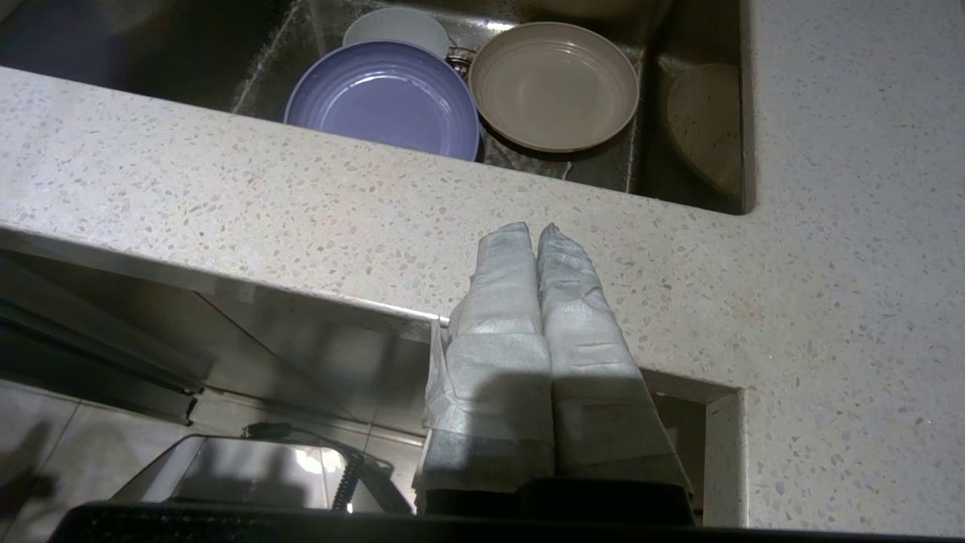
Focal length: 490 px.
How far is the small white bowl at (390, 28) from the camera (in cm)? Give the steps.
Physical size: about 12.0 cm
Endpoints: (351, 24), (448, 36)
Size in pixels = sqrt((448 - 351)^2 + (36 - 24)^2) = 98 px
Depth = focal length * physical size / size in pixels = 490 * 12.0 / 98 = 60.0 cm
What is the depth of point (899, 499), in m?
0.212
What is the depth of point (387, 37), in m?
0.597
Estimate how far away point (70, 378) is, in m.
0.711
